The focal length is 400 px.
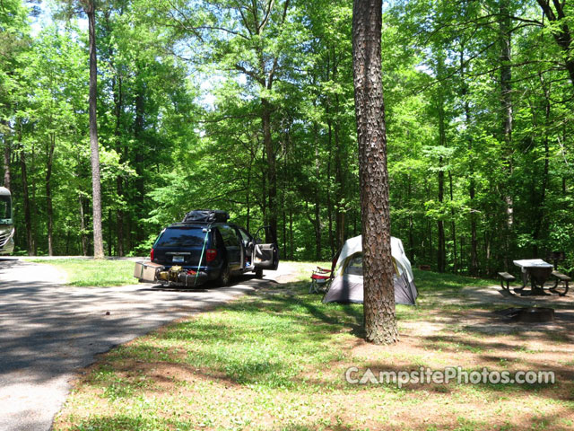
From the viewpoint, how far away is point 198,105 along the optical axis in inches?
834

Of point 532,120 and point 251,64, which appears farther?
point 251,64

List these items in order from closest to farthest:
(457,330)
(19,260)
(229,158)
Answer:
(457,330) < (19,260) < (229,158)

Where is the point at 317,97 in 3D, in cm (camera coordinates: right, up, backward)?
(170, 667, -2256)

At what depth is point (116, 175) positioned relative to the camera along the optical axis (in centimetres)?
2520

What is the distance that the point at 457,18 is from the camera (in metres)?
11.1

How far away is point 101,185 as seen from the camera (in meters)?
28.8

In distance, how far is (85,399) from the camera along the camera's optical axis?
354 cm

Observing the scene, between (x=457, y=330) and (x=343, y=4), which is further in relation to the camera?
(x=343, y=4)

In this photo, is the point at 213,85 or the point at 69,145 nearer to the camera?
the point at 213,85

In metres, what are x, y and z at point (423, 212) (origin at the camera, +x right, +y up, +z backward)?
(7.85, 0.18, -22.89)

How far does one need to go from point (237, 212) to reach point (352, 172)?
25.3 ft

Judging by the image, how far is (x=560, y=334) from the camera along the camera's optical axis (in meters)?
6.25

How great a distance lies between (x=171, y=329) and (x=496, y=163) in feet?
47.4

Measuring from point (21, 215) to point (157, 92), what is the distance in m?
18.8

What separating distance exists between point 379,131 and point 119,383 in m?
4.51

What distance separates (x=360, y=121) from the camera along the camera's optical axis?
5.82 meters

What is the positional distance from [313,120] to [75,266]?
41.9 ft

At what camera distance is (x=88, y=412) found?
10.8 ft

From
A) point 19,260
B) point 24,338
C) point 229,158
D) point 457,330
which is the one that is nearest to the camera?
point 24,338

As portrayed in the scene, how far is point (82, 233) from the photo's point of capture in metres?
29.4

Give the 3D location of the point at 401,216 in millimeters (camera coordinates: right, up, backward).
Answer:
(6986, -82, -24375)

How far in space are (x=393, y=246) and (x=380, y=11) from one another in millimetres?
5569
